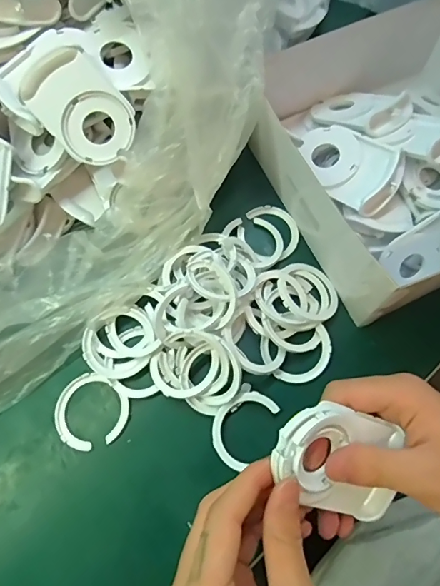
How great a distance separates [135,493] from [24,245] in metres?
0.200

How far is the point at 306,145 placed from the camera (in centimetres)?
34.0

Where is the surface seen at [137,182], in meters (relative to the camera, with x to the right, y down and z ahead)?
(-0.062, -0.084, 0.325)

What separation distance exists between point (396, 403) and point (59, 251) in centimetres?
26.8

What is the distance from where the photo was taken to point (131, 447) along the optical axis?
0.322 meters

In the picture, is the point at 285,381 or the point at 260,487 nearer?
the point at 260,487

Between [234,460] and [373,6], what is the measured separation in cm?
43.7

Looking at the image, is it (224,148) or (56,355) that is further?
(56,355)

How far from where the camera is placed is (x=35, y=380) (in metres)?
0.335

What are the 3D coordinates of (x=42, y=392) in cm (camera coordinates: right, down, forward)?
(-12.9, 7.1, 33.5)

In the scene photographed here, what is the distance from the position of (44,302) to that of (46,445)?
99 millimetres

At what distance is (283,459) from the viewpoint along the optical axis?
23.7 cm

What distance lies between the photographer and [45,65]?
0.973ft

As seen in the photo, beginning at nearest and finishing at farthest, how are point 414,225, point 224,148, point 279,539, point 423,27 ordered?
point 279,539 < point 224,148 < point 414,225 < point 423,27

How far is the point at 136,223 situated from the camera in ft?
1.110

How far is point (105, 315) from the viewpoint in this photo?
1.108 feet

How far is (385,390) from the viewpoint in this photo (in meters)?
0.255

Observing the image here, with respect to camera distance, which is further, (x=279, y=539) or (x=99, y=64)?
(x=99, y=64)

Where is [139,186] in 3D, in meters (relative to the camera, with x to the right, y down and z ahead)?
(-0.060, -0.081, 0.326)

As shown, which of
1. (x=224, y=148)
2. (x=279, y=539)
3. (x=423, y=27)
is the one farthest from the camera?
(x=423, y=27)

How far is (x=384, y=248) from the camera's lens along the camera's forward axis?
322 millimetres

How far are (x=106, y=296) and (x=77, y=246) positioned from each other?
0.187 feet

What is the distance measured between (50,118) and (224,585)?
0.298m
